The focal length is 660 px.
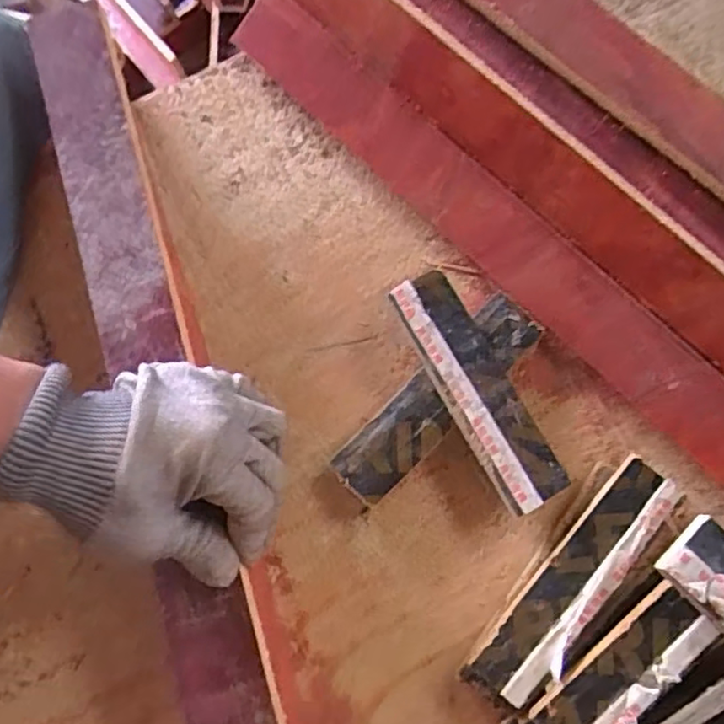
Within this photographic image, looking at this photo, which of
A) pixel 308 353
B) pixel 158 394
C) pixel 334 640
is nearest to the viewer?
pixel 158 394

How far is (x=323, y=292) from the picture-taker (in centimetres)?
46.8

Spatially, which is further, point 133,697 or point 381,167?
point 381,167

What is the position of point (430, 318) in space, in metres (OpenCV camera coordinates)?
(0.044, -0.028, 0.423)

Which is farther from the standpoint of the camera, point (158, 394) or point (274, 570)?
point (274, 570)

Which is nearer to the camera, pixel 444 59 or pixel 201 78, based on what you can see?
pixel 444 59

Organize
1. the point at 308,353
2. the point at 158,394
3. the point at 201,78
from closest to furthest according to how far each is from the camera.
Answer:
the point at 158,394, the point at 308,353, the point at 201,78

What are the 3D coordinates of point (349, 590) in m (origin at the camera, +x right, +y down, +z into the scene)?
(-0.008, 0.148, 0.420)

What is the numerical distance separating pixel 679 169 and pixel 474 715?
365 mm

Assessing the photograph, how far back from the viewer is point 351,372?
17.83 inches

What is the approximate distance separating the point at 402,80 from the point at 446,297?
15.8cm

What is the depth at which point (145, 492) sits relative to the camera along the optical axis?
31.7cm

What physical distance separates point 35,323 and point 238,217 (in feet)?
0.529

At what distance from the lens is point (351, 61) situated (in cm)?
47.8

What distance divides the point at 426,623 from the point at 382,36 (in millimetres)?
392

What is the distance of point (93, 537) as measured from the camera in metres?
0.324

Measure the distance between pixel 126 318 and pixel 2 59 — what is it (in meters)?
0.221

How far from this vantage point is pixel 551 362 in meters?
0.443

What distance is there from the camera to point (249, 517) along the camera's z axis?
13.61 inches

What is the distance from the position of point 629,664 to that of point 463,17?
0.421 metres

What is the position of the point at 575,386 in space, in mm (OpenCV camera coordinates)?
(144, 17, 439)

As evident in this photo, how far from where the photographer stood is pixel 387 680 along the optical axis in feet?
1.325

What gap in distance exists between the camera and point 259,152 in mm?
496
